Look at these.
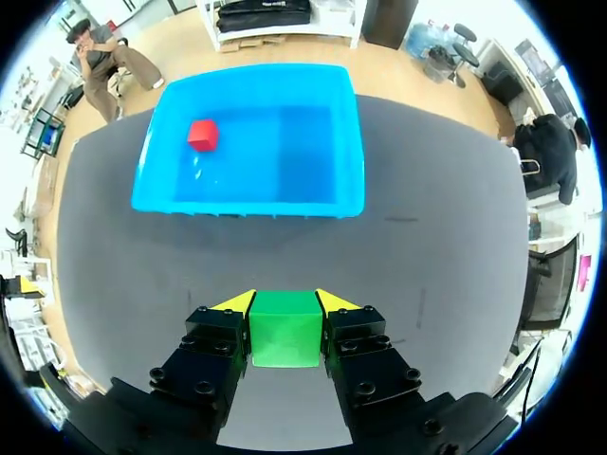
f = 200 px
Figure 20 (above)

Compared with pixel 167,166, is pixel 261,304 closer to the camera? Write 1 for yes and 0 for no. 1
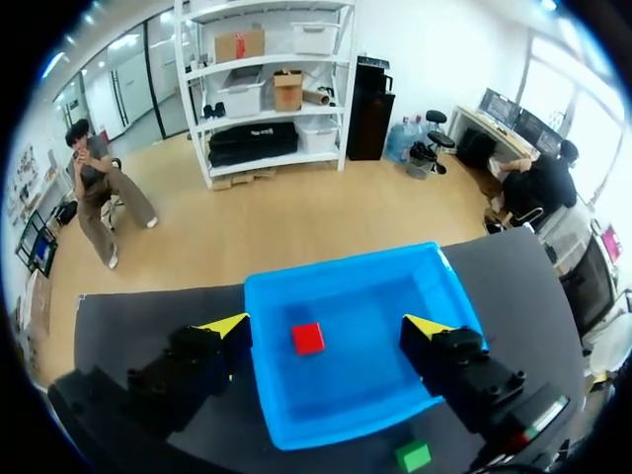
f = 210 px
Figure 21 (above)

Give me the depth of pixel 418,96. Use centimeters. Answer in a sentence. From where the picture was taken, pixel 418,96 is about 153.2 cm away.
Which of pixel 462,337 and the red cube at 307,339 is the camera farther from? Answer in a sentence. Out of pixel 462,337 and the red cube at 307,339, the one further from the camera is the red cube at 307,339.
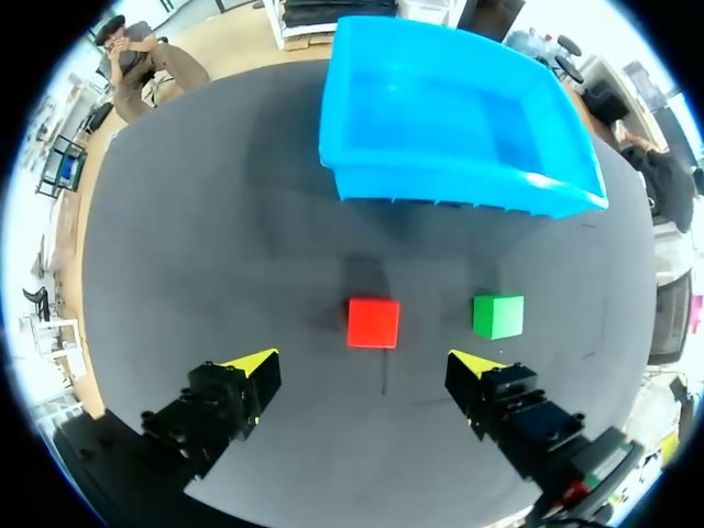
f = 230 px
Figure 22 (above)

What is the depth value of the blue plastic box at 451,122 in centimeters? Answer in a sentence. The distance from the camera to the blue plastic box at 451,122 comes out to 17.1 cm.
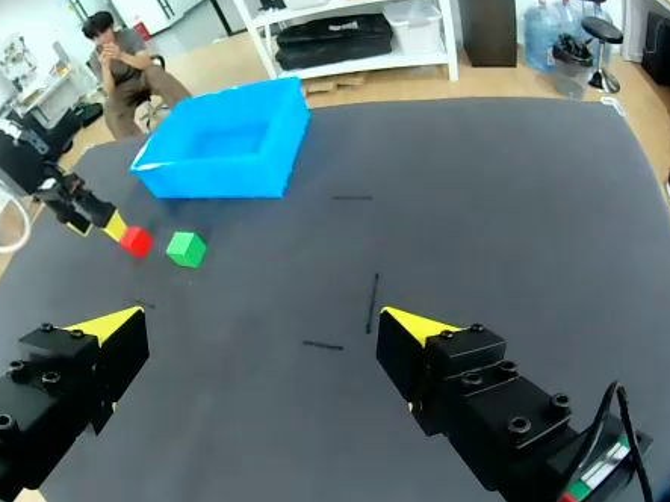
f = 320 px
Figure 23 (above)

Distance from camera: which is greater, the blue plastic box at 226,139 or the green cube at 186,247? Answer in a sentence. Checking the blue plastic box at 226,139 against the green cube at 186,247, the farther from the camera turns out to be the blue plastic box.
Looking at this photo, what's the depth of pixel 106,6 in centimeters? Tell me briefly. Pixel 106,6 lies at roughly 249.4 cm from the camera.
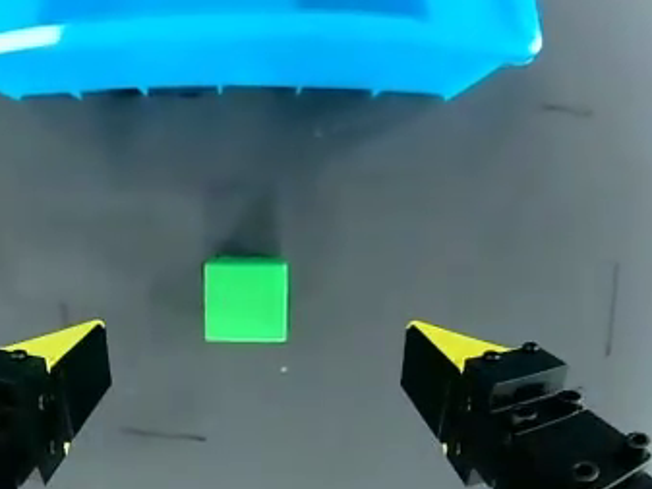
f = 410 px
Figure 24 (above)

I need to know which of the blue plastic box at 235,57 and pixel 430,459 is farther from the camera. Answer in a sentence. In this photo, of the blue plastic box at 235,57 and pixel 430,459, the more distant one is pixel 430,459.
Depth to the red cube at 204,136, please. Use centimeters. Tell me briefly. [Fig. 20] The red cube at 204,136 sits 20.7 cm from the camera.
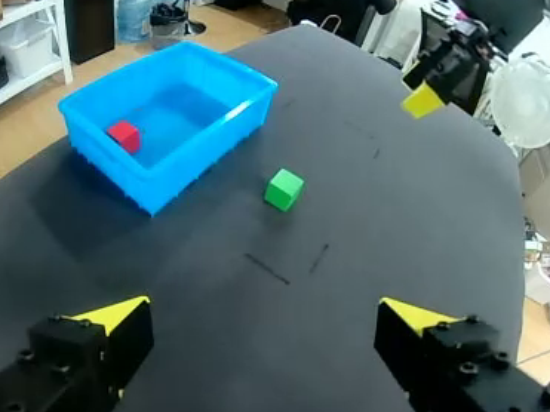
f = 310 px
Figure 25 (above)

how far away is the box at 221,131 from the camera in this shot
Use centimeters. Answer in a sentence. The camera sees the box at 221,131 at a depth of 33.1 cm.
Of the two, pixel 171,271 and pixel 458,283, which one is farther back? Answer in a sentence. Ranking pixel 171,271 and pixel 458,283 by depth, the farther comes out as pixel 458,283.
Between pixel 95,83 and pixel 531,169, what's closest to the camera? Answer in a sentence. Looking at pixel 95,83 and pixel 531,169, what sits nearer the lens is pixel 95,83.
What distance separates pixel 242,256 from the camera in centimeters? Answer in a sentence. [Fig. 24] The distance from the camera to pixel 242,256 comes out to 17.2 cm.
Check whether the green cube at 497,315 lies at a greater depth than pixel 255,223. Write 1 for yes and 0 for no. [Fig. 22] 0
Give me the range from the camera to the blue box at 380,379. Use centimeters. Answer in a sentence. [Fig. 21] The distance from the camera to the blue box at 380,379 is 19.4 cm.
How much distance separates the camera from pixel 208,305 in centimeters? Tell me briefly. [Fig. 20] The camera is separated from pixel 208,305 by 21.6 cm.
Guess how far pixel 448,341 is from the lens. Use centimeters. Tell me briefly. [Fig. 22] Pixel 448,341 has a depth from the camera of 16.4 cm.
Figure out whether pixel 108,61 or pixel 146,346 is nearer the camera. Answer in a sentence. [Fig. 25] Between pixel 146,346 and pixel 108,61, the lens is nearest to pixel 146,346.
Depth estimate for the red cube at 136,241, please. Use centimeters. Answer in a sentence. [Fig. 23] The red cube at 136,241 appears at a camera distance of 36.4 cm.
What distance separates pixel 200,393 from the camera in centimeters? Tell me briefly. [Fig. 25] Measured from the camera, pixel 200,393 is 21.7 cm away.
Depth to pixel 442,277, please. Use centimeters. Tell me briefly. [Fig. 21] Looking through the camera, pixel 442,277 is about 21.8 cm away.
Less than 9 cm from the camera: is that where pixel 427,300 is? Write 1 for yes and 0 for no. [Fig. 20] 0
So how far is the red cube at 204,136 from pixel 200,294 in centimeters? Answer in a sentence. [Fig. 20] Going straight from the red cube at 204,136 to pixel 200,294 covers 19.2 cm.
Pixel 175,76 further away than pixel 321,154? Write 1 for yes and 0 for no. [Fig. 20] 1
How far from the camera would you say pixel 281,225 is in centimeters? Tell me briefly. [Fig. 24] The distance between the lens and pixel 281,225 is 17.3 cm.
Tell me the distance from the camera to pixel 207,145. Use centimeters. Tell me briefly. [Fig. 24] Pixel 207,145 lies at roughly 16.7 cm from the camera.
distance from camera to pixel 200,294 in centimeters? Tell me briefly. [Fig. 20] The range from the camera to pixel 200,294 is 21.8 cm.
